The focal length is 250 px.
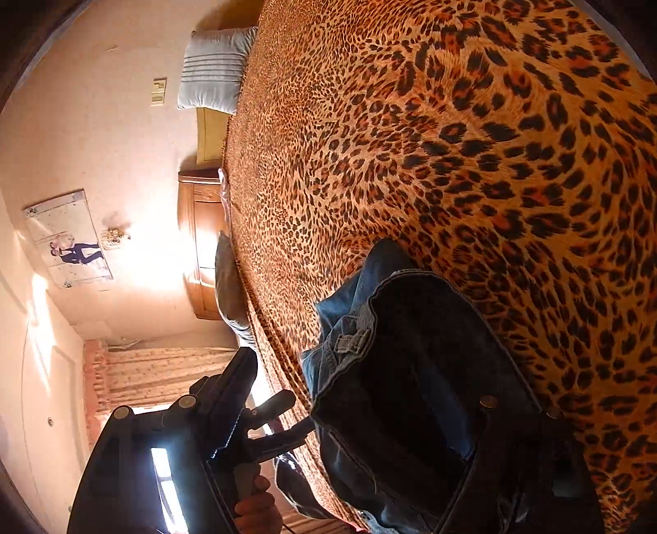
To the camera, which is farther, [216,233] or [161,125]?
[216,233]

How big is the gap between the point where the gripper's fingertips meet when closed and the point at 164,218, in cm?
208.9

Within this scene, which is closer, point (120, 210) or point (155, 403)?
point (120, 210)

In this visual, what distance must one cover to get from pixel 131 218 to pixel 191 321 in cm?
153.4

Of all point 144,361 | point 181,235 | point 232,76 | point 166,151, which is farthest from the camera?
point 144,361

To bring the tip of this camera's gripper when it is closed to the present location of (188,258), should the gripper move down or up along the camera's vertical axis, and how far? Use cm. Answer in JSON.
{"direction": "up", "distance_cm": 23.4}

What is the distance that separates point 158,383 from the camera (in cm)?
232.3

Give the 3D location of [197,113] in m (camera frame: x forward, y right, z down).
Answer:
(1.124, -0.826, -1.021)

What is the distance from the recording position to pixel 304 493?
38.56 inches

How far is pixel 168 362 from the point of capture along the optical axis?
2523mm

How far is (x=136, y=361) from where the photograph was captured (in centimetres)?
236.2

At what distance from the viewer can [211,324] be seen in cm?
291.1

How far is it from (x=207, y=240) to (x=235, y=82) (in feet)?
4.203

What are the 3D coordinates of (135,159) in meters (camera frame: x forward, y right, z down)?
(1.186, -1.350, -0.831)

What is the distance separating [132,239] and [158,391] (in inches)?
71.36

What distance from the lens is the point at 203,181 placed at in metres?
1.441

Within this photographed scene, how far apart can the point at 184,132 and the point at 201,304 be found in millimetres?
1835

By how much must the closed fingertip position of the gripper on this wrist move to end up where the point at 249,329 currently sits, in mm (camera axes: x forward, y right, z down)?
(791, -322, 147)

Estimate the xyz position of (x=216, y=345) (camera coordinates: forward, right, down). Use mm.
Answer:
(2898, -1479, 810)

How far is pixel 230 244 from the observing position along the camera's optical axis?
3.465 ft

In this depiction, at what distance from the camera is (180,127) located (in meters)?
1.186

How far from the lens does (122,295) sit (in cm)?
198.1

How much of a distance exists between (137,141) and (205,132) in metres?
0.506

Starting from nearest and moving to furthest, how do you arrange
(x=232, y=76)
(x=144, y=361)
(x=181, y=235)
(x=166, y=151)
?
(x=232, y=76)
(x=166, y=151)
(x=181, y=235)
(x=144, y=361)

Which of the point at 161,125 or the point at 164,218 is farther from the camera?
the point at 164,218

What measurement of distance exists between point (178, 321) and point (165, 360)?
0.541 metres
